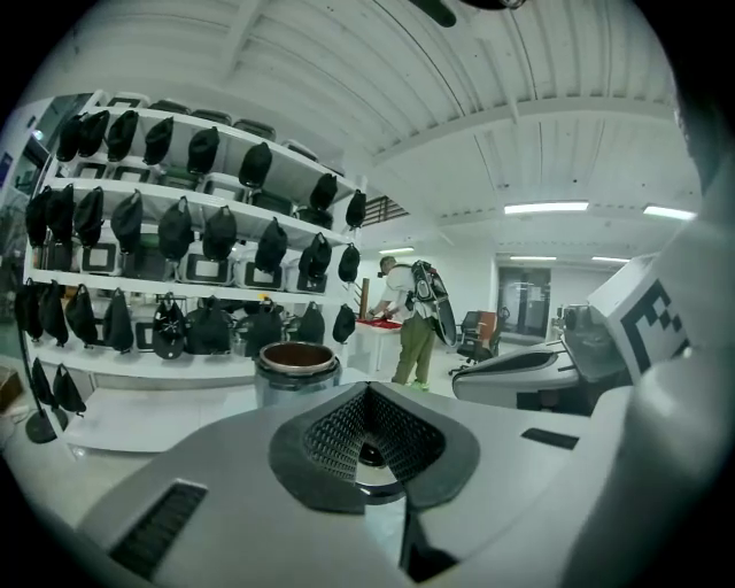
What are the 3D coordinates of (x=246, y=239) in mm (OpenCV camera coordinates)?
(-959, -454, 1196)

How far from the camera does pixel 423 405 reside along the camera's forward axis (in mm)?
66

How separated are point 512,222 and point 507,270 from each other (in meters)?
2.198

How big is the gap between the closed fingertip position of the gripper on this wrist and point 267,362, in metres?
0.399

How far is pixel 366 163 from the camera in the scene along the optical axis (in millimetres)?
1883

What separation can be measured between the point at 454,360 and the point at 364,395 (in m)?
3.646

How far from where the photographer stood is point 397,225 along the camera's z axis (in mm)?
4224

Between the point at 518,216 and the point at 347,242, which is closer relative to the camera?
the point at 347,242

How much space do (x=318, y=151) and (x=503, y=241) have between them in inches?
184.18

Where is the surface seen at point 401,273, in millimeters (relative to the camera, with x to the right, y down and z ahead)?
(315, -197, 1524)

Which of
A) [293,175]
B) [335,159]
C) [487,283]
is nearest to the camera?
[293,175]

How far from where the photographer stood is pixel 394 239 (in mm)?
4953

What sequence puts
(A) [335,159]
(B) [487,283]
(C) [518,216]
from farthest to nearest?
(B) [487,283]
(C) [518,216]
(A) [335,159]

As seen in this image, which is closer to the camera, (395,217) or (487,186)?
(487,186)

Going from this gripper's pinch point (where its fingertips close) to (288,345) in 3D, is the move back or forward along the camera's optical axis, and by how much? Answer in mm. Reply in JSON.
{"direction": "forward", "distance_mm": 447}

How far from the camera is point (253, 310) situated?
7.553 ft

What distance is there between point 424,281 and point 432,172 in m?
1.843

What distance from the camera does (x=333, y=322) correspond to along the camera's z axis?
1453 mm

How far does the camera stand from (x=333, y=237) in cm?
107.4

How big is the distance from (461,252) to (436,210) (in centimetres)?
157.6

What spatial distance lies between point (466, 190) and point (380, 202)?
8.518 feet

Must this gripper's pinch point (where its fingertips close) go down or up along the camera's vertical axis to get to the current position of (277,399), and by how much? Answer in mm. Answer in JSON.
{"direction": "down", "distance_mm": 197}

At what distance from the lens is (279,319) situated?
832 mm

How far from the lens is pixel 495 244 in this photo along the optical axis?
395.3 cm

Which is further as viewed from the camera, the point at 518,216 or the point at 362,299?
the point at 362,299

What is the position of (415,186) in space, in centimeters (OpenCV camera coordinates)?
(79.6, -177.9, 249.3)

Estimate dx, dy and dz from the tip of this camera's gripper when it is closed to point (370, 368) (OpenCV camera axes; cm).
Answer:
(3.3, 64.4, 149.3)
